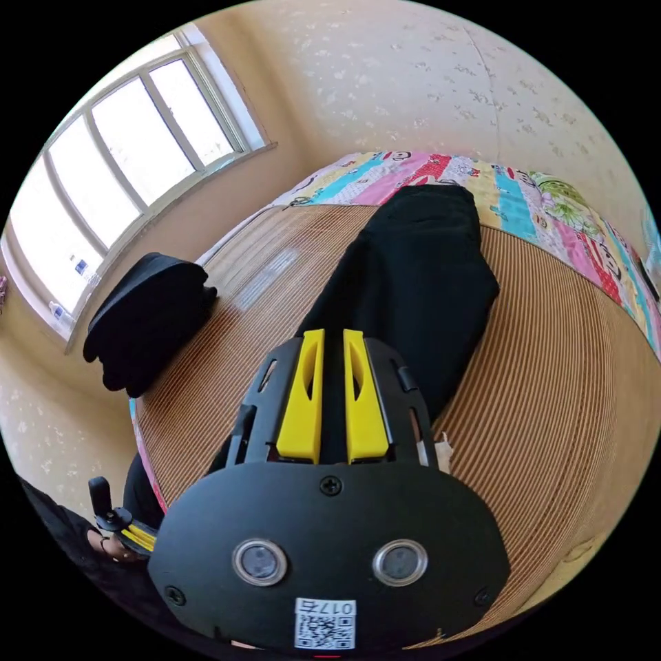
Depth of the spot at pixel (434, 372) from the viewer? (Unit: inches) 6.9
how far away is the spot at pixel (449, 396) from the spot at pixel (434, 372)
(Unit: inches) 1.2
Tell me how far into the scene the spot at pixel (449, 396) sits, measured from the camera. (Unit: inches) 6.6
